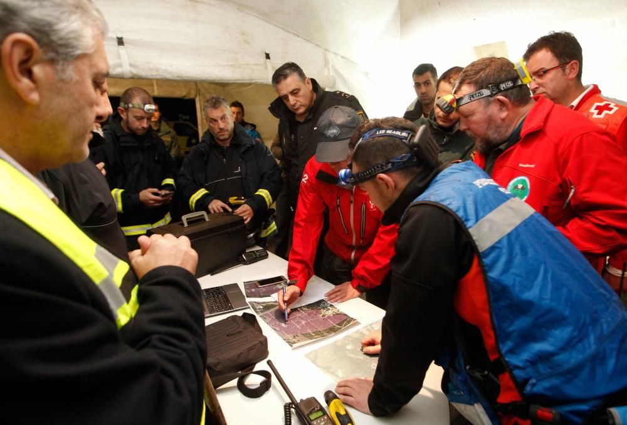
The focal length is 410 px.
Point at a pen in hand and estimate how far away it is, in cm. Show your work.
Pixel: (284, 298)
Opposite edges: (284, 285), (286, 321)
Apparent size = √((286 - 284)² + (321 - 285)²) = 36 px
Physical size ≈ 12.4 cm
Distance = focal length × physical size / apparent size = 410 × 12.4 / 36 = 141.2 cm
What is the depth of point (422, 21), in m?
2.548
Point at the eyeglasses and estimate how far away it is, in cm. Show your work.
Pixel: (547, 71)
Opposite edges: (531, 78), (572, 61)
Apparent size = √((572 - 531)² + (78 - 61)²) = 44 px
Physical size ≈ 17.3 cm
Distance = focal length × physical size / apparent size = 410 × 17.3 / 44 = 161.2 cm
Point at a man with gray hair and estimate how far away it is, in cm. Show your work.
Pixel: (298, 135)
Opposite edges: (279, 254), (307, 77)
Apparent size = √((307 - 279)² + (254 - 77)²) = 179 px
Physical size ≈ 99.1 cm
Distance = focal length × physical size / apparent size = 410 × 99.1 / 179 = 227.0 cm
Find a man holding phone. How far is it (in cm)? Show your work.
Pixel: (137, 166)
Opposite edges: (128, 88), (137, 247)
Apparent size = √((137 - 128)² + (247 - 88)²) = 159 px
Physical size ≈ 81.4 cm
Distance = focal length × physical size / apparent size = 410 × 81.4 / 159 = 209.9 cm
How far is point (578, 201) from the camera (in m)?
1.240
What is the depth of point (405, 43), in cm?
270.4
